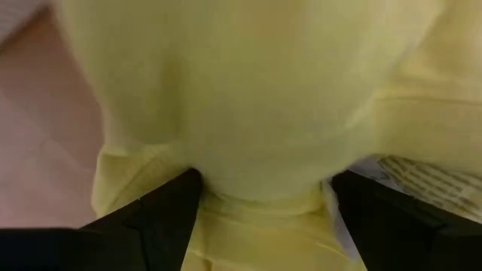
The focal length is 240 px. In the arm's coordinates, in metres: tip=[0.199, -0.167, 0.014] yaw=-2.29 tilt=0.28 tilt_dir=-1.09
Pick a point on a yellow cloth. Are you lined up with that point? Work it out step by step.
Yellow cloth: at (257, 90)
Where the gripper would land: (265, 178)
Error right in the image ≈ -0.006 m
Error up in the image ≈ 0.037 m
Image right, in the arm's axes = (cos(yaw), sin(yaw)) = (cos(-2.29), sin(-2.29)) = (-0.659, -0.752)
Image up, in the arm's axes = (-sin(yaw), cos(yaw)) = (0.752, -0.659)
Move = error right · image right + error up · image up = -0.006 · (-0.659, -0.752) + 0.037 · (0.752, -0.659) = (0.032, -0.020) m
New position = tip + move = (0.199, -0.167) + (0.032, -0.020) = (0.231, -0.187) m
Distance to move = √(0.032² + (-0.020)²) = 0.038 m
Lined up (within 0.02 m)? 0.038 ≥ 0.02, so no
